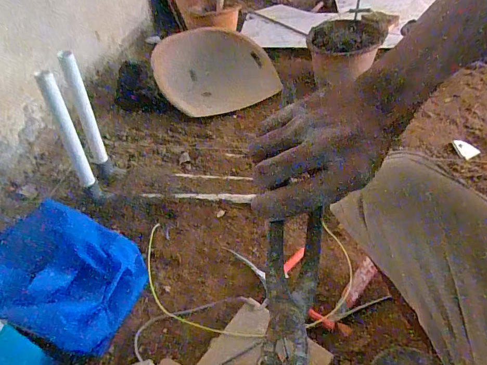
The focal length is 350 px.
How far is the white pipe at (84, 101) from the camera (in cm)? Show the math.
Edges: (63, 51), (103, 162)
True span: about 27.3 cm
Span in pixels = sqrt((103 - 63)^2 + (162 - 51)^2) = 118 px
Distance = focal length * true span / span in pixels = 350 * 27.3 / 118 = 81.0 cm
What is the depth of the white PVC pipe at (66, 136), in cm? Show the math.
Edges: (41, 70), (90, 185)
True span: about 27.3 cm
Span in pixels = sqrt((90 - 41)^2 + (185 - 70)^2) = 125 px
Distance = focal length * true span / span in pixels = 350 * 27.3 / 125 = 76.4 cm
